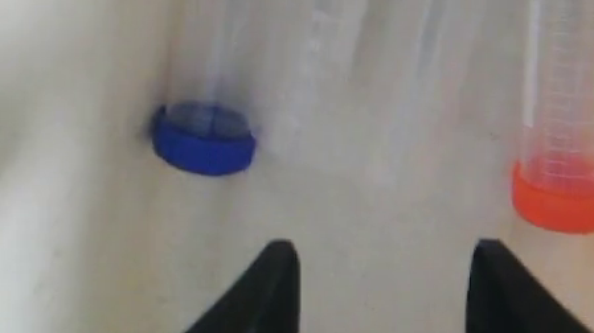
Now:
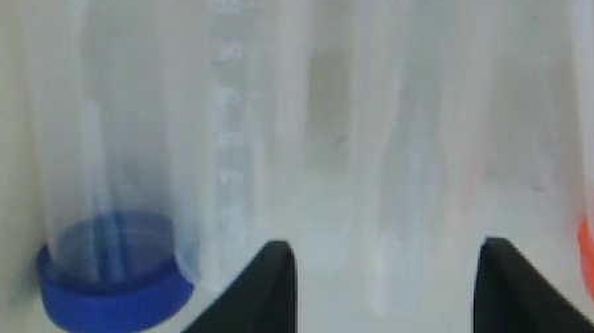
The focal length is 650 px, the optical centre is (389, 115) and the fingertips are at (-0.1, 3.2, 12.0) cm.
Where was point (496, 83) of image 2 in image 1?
[476, 54]
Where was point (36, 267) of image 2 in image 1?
[154, 120]
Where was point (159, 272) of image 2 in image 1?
[238, 136]
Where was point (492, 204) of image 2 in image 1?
[460, 140]
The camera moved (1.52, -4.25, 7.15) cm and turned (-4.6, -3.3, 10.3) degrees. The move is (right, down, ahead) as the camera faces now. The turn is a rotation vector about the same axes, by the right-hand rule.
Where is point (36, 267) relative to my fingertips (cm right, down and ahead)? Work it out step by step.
Same point in image 1: (154, 120)
Lens distortion: small
Without the rotation = (154, 120) rotated by (4.6, 3.3, -10.3) degrees = (195, 106)
Shift in y = 106 − 267 = -161 px
Pixels from centre = 106 − 115 = -9 px
Depth = (focal length × move down − pixels from centre × move ahead) / shift = (650 × (-4.25) − (-9) × 7.15) / (-161) = (-2762.5 − (-64.35)) / (-161) = -2698.15 / (-161) = 16.8 cm
Right of the camera = (x − centre x) × depth / focal length = (36 − 389) × 16.8 / 650 = -9.1 cm
Down from the camera = (y − centre y) × depth / focal length = (267 − 115) × 16.8 / 650 = 3.9 cm
Offset = (right, down, depth) − fingertips = (-9.1, 3.9, 16.8) − (-0.1, 3.2, 12.0) = (-9.0, 0.7, 4.8) cm
Between the fingers? no
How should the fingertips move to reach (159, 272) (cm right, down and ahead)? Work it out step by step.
Same point in image 1: (238, 136)
Lens distortion: small
Without the rotation = (238, 136) rotated by (4.6, 3.3, -10.3) degrees = (278, 107)
Shift in y = 107 − 272 = -165 px
Pixels from centre = 107 − 115 = -8 px
Depth = (focal length × move down − pixels from centre × move ahead) / shift = (650 × (-4.25) − (-8) × 7.15) / (-165) = (-2762.5 − (-57.2)) / (-165) = -2705.3 / (-165) = 16.4 cm
Right of the camera = (x − centre x) × depth / focal length = (159 − 389) × 16.4 / 650 = -5.8 cm
Down from the camera = (y − centre y) × depth / focal length = (272 − 115) × 16.4 / 650 = 4.0 cm
Offset = (right, down, depth) − fingertips = (-5.8, 4.0, 16.4) − (-0.1, 3.2, 12.0) = (-5.7, 0.8, 4.4) cm
Between the fingers? no
